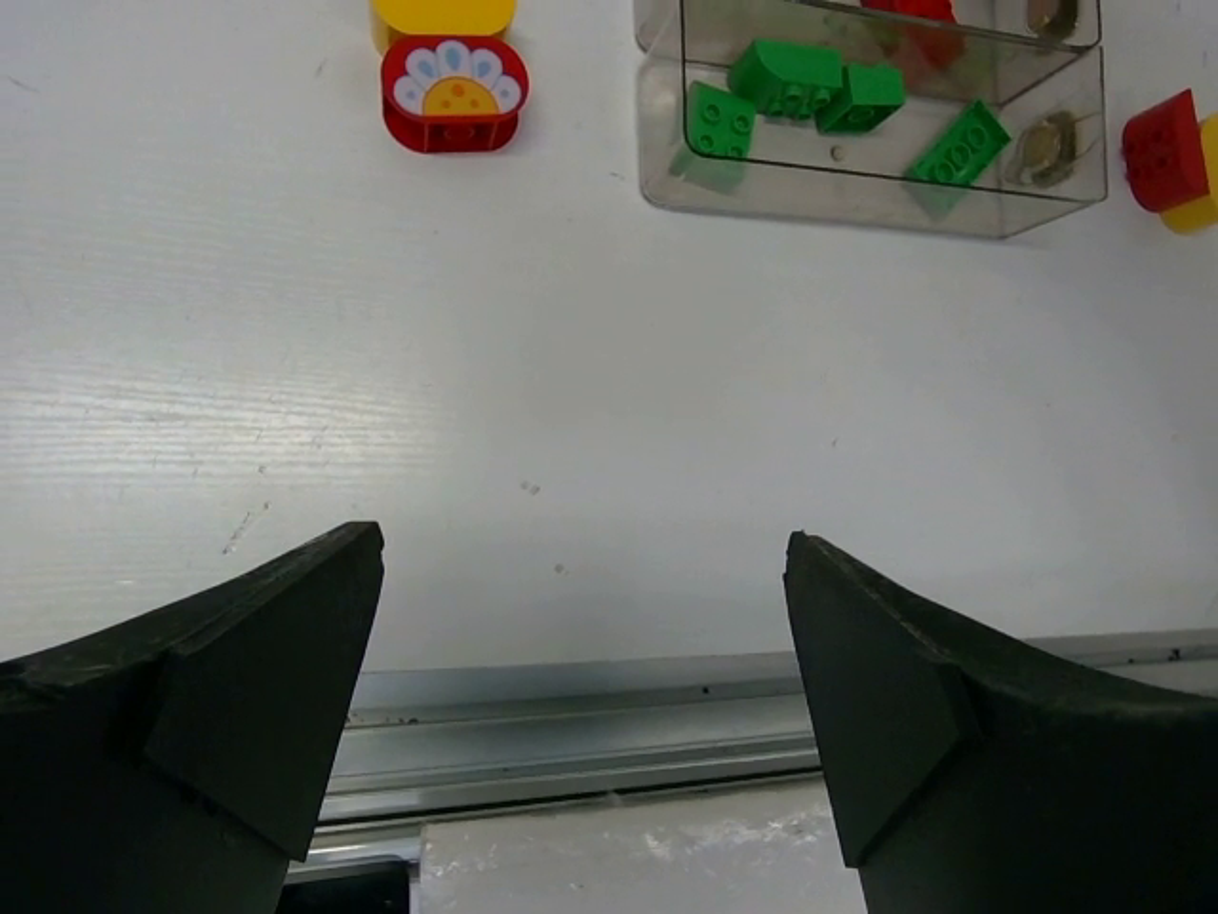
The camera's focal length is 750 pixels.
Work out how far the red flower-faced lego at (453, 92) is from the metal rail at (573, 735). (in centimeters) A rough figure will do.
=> 30 centimeters
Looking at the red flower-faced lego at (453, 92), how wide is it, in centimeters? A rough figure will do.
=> 6 centimeters
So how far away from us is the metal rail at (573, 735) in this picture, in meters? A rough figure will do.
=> 0.36 meters
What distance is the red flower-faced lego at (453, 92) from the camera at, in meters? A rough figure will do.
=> 0.32 meters
